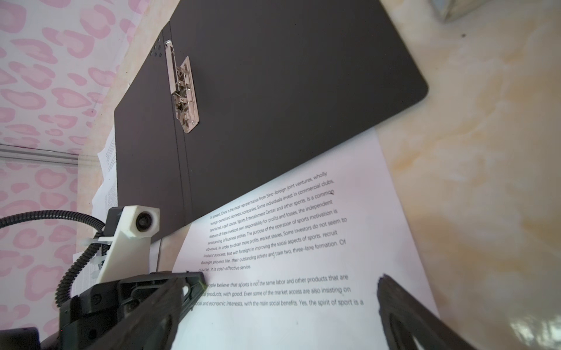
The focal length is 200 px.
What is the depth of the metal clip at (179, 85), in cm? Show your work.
Real size ≈ 3.1 cm
Edge pixels: (169, 87), (193, 83)
Apparent size = sqrt((193 - 169)^2 + (87 - 83)^2) = 24 px
Distance from the camera = focal length * real size / apparent size = 200 * 3.1 / 24 = 25.8 cm
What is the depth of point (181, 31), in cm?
28.2
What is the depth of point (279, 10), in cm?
17.3
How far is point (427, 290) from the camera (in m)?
0.101
